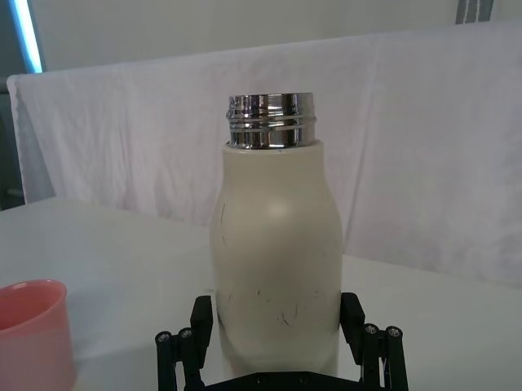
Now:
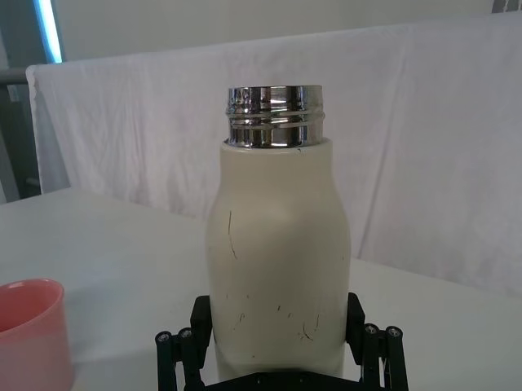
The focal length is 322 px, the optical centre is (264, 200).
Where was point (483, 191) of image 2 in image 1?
[455, 185]
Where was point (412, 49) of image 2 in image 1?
[385, 56]
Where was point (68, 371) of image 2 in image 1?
[71, 367]
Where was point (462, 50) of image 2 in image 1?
[430, 56]
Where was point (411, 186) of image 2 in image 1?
[390, 183]
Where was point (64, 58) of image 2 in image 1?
[44, 67]
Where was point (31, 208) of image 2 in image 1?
[17, 218]
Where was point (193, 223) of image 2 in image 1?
[183, 227]
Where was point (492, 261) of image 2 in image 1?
[466, 250]
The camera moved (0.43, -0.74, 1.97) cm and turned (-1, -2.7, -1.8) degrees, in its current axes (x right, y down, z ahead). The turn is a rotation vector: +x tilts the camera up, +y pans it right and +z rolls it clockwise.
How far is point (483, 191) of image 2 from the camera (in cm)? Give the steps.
Same point in image 1: (455, 185)
Lens distortion: small
Without the rotation = (455, 185) rotated by (1, 2.7, 1.8) degrees = (477, 185)
Parallax in x = 477 - 483 = -6 px, too small to triangulate
Depth by eye ≈ 39.5 cm
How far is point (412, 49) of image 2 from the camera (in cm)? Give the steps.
Same point in image 1: (385, 56)
Lens distortion: small
Without the rotation = (385, 56) rotated by (1, 2.7, 1.8) degrees = (408, 51)
Parallax in x = 408 - 412 = -4 px, too small to triangulate
Depth by eye ≈ 39.2 cm
